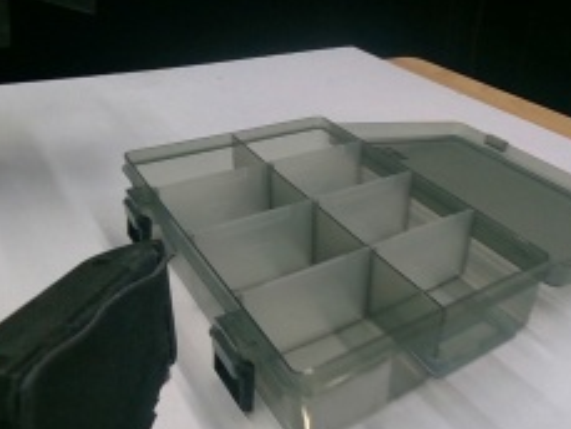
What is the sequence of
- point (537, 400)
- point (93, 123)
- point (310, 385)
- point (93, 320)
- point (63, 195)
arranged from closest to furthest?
point (93, 320), point (310, 385), point (537, 400), point (63, 195), point (93, 123)

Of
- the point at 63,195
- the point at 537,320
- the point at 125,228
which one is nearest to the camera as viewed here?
the point at 537,320

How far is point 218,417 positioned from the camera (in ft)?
0.687

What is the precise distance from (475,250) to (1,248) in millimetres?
248

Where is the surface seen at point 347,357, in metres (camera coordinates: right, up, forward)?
(0.021, -0.047, 0.178)

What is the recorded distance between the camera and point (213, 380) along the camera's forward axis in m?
0.226

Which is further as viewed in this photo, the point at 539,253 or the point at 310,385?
the point at 539,253

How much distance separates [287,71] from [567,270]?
1.384 feet

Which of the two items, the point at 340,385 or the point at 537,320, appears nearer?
the point at 340,385

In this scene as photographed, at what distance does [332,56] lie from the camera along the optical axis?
2.132 ft

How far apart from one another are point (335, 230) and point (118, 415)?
186 millimetres

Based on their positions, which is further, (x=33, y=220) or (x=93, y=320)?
(x=33, y=220)

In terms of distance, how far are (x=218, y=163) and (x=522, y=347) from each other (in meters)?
0.206

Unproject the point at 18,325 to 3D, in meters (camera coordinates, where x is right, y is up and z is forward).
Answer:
(-0.030, -0.013, 0.069)

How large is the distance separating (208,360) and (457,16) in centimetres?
130.7

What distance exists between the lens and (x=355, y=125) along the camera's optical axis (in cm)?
37.9

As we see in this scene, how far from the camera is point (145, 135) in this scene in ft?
1.463

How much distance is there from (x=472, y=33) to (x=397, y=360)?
1.360 meters

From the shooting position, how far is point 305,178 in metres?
0.320

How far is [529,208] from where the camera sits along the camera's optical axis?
0.334 metres

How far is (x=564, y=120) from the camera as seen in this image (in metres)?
0.522

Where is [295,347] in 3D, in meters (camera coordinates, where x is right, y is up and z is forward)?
(0.005, -0.057, 0.234)

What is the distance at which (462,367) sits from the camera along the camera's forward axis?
22.4 cm
